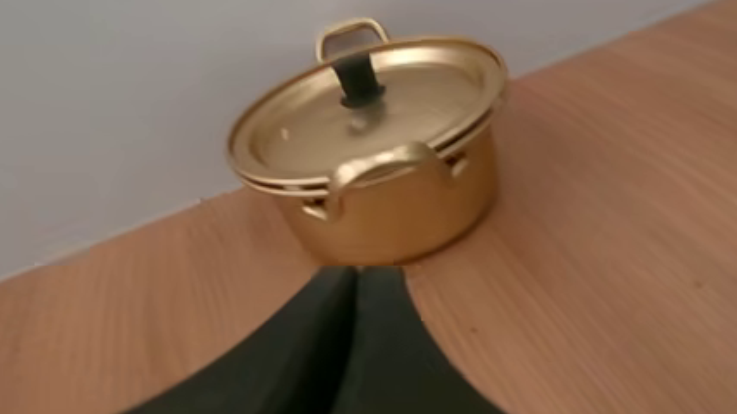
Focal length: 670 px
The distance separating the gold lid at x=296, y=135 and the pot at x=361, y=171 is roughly ten centimetres.
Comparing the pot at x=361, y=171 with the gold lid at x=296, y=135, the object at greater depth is the gold lid.
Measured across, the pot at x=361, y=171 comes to sixteen centimetres.
